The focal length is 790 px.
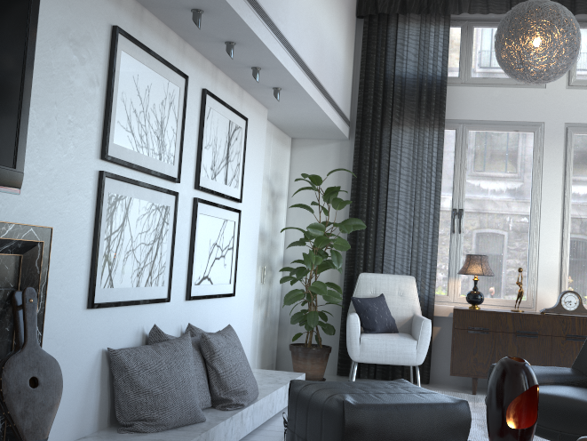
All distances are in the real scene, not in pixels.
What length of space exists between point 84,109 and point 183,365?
116 cm

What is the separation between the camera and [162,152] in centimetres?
358

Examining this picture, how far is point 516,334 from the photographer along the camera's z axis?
5.54m

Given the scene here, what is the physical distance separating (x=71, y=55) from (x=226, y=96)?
1732 mm

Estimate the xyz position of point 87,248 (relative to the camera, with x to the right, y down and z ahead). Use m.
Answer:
(-0.77, 0.10, 2.98)

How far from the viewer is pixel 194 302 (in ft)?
13.6

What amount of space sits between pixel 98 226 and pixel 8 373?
0.82 m

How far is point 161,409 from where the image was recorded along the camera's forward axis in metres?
3.20

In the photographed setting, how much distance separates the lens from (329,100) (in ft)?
17.9

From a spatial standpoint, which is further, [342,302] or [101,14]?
[342,302]

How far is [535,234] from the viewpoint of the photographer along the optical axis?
19.7 feet

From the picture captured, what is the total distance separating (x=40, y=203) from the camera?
2.65 metres

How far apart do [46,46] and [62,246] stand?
69 cm

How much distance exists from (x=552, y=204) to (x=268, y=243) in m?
2.22

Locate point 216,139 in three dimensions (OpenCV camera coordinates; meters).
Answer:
(-0.42, -0.44, 4.29)

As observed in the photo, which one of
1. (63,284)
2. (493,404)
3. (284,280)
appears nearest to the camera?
(493,404)

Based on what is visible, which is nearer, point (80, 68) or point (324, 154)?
point (80, 68)

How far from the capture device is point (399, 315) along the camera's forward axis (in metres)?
5.92

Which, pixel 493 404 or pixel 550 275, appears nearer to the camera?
pixel 493 404

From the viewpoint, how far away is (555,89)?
239 inches

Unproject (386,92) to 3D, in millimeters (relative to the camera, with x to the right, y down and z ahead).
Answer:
(749, -1031, 6270)

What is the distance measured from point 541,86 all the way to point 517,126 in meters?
0.37

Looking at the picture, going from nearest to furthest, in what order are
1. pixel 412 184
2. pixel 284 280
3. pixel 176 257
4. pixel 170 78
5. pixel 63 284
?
pixel 63 284, pixel 170 78, pixel 176 257, pixel 284 280, pixel 412 184
